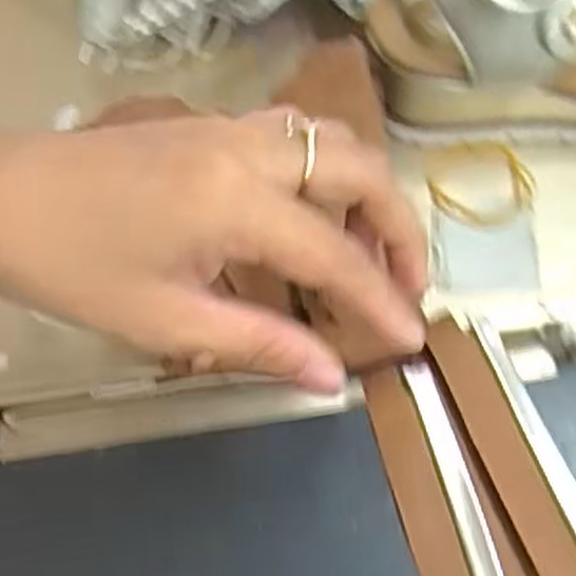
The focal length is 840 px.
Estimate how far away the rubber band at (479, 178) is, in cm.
40.7
